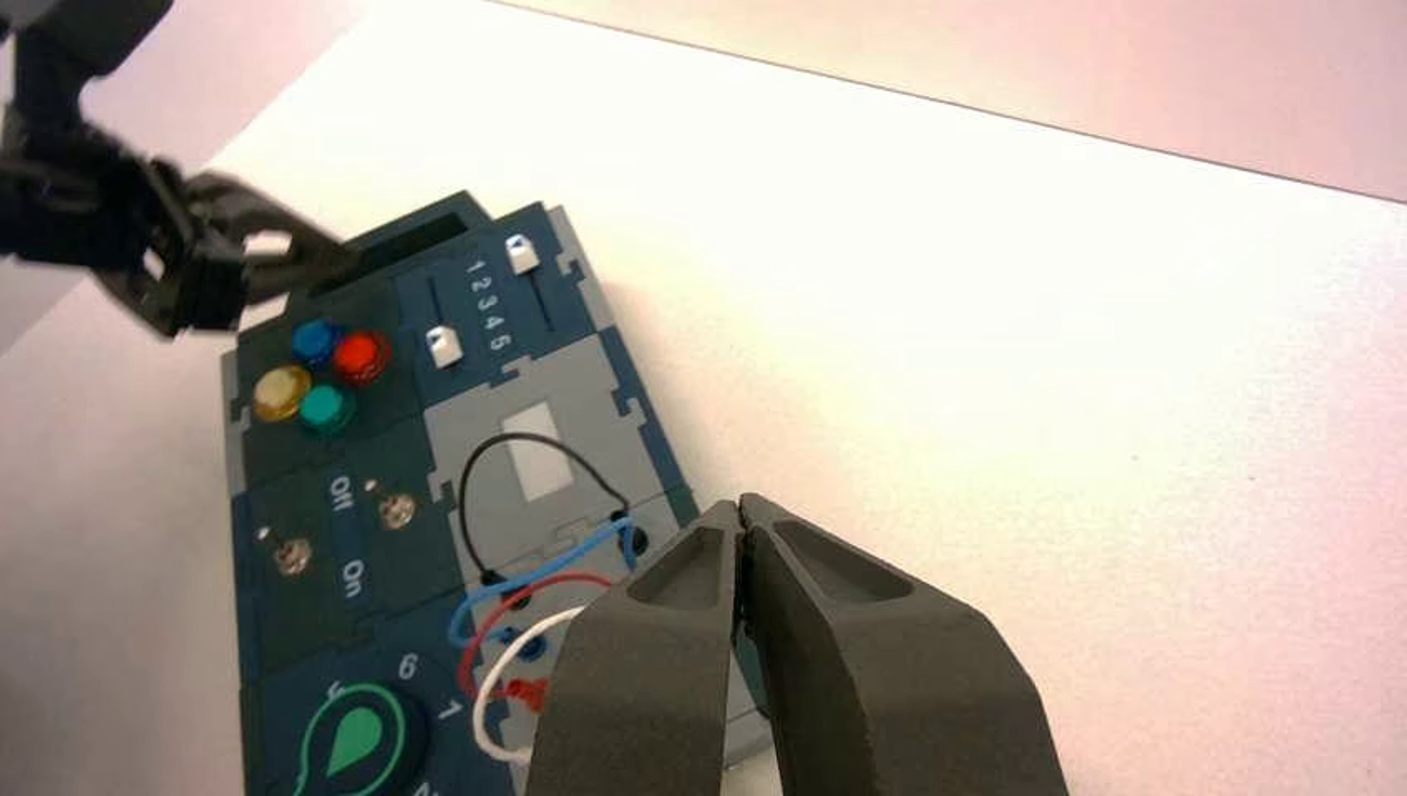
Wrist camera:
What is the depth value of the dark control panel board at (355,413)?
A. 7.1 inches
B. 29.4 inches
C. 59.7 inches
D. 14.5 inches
D.
